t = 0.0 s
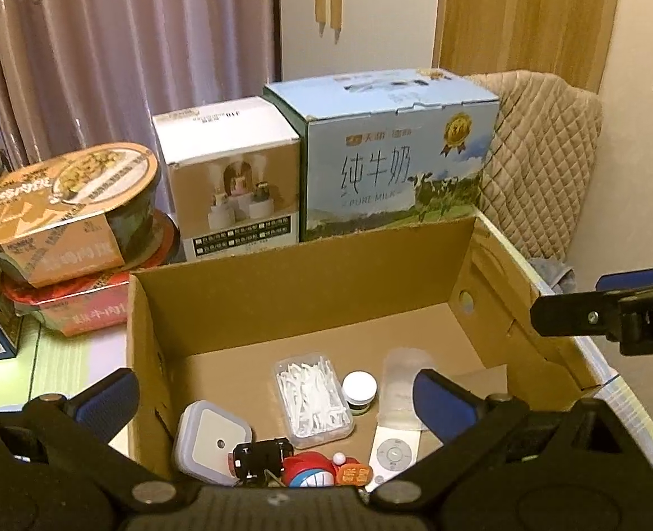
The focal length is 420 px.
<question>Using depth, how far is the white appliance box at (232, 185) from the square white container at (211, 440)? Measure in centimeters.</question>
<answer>23.4 centimetres</answer>
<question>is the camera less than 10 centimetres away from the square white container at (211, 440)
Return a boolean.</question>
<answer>false</answer>
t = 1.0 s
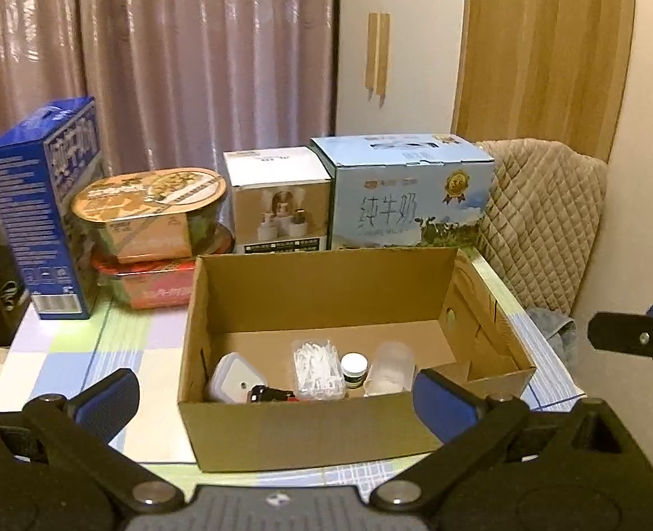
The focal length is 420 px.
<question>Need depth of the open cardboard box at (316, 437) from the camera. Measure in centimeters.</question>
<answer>35.9 centimetres</answer>
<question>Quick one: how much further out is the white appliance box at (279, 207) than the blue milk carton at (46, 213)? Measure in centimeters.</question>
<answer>11.7 centimetres</answer>
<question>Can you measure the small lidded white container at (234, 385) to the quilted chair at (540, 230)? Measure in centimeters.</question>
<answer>72.6 centimetres</answer>
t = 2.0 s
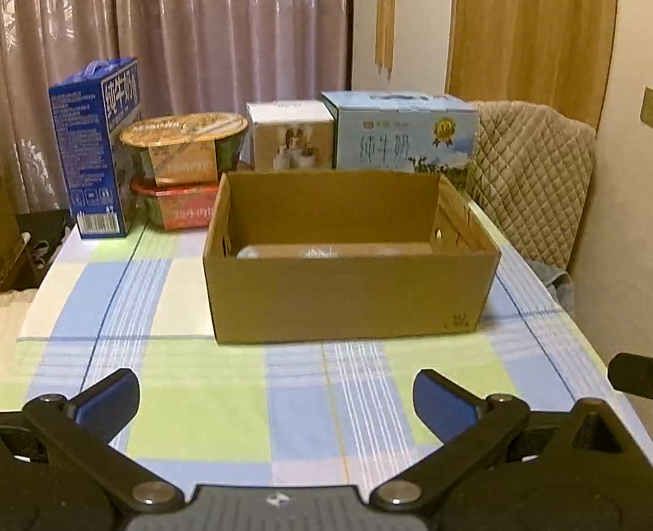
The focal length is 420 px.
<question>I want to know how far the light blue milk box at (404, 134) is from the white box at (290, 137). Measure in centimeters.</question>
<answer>19.7 centimetres</answer>
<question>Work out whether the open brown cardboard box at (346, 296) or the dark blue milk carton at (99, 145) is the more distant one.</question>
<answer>the dark blue milk carton</answer>
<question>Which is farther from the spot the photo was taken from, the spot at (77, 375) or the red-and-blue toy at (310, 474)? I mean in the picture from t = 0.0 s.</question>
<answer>the spot at (77, 375)</answer>
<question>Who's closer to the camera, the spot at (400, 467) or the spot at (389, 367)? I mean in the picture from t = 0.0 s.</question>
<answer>the spot at (400, 467)</answer>
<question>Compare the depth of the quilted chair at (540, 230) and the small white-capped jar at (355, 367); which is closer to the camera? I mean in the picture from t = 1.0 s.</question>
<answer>the small white-capped jar</answer>
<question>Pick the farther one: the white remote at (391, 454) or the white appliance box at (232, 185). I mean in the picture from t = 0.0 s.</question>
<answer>the white appliance box</answer>
